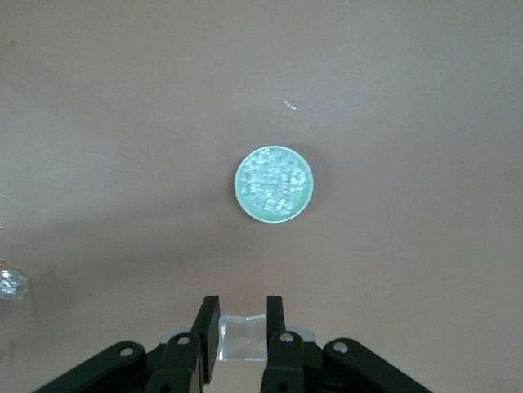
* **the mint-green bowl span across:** 136 millimetres
